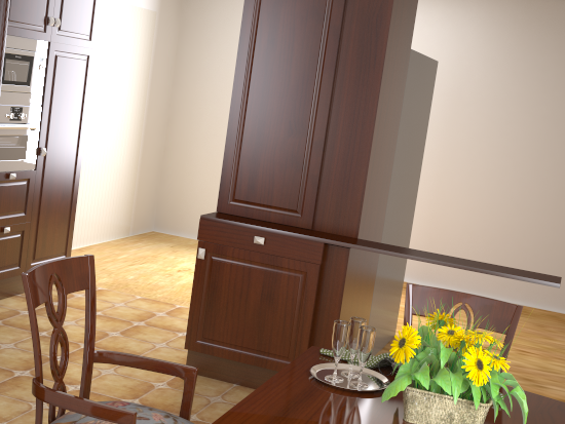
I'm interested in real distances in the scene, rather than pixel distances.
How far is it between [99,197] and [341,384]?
5390mm

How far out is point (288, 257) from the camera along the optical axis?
4.24 metres

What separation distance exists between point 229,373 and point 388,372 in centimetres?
215

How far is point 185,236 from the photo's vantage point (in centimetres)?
831

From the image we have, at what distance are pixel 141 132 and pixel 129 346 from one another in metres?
3.35

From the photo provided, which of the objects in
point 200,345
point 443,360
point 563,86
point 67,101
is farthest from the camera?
point 563,86

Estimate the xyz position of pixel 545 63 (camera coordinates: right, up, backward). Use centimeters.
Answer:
(210, 119, -717)

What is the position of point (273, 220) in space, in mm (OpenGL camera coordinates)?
(-42, -39, -4430)

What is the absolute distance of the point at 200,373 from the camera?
4.50 metres

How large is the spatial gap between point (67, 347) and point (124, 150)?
5381 mm

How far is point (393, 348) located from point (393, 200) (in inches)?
120

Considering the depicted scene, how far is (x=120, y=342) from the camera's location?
486 cm

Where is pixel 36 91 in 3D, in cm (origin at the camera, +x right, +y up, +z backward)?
(-143, 70, -529)

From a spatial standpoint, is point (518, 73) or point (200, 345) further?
point (518, 73)

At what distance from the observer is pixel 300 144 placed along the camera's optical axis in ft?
14.3

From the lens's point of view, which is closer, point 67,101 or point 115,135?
point 67,101

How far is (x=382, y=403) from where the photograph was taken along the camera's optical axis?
2143 millimetres

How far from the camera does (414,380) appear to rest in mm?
2118

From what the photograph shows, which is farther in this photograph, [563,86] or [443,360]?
[563,86]

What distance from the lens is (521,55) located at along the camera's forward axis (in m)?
7.22

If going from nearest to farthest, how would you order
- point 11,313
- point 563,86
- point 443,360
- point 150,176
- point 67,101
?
point 443,360 → point 11,313 → point 67,101 → point 563,86 → point 150,176

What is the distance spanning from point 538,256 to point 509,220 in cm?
37

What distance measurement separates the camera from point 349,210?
14.2ft
